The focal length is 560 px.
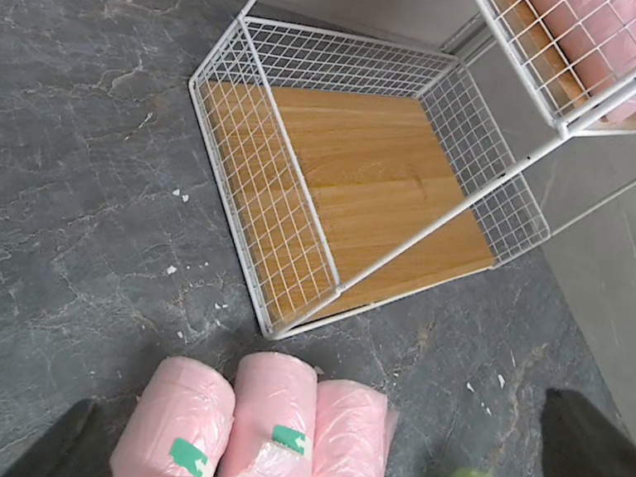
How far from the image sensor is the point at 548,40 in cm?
23.6

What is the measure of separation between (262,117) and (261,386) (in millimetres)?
209

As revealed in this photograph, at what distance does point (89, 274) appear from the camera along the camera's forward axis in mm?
332

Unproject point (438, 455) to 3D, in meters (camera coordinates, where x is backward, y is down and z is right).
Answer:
(-0.446, 0.143, 0.089)

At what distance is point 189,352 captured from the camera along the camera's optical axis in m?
0.35

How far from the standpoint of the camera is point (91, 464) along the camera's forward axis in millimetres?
96

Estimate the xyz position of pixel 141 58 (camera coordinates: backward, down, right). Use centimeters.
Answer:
(-41.7, -13.2, -13.7)

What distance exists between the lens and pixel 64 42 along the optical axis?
380mm

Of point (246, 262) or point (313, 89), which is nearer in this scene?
point (246, 262)

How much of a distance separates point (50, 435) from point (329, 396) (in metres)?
0.27

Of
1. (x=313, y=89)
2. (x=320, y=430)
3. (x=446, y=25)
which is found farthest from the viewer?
(x=446, y=25)

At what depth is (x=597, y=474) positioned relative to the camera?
0.272ft

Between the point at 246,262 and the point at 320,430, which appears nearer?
the point at 320,430

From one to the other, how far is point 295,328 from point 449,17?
50.5cm

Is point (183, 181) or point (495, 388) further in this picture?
point (495, 388)

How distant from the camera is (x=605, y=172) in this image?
682 millimetres

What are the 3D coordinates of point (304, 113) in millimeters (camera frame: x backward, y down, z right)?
(-491, -108, -11)

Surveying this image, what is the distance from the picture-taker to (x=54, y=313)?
0.31 meters

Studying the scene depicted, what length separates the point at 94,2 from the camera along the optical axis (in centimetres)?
41.0

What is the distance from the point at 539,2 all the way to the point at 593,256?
0.54 meters

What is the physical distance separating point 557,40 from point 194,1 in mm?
355

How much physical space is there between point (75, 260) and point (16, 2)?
0.18 metres

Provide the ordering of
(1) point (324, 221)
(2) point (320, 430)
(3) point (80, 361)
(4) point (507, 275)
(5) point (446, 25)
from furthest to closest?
(5) point (446, 25) → (4) point (507, 275) → (1) point (324, 221) → (2) point (320, 430) → (3) point (80, 361)
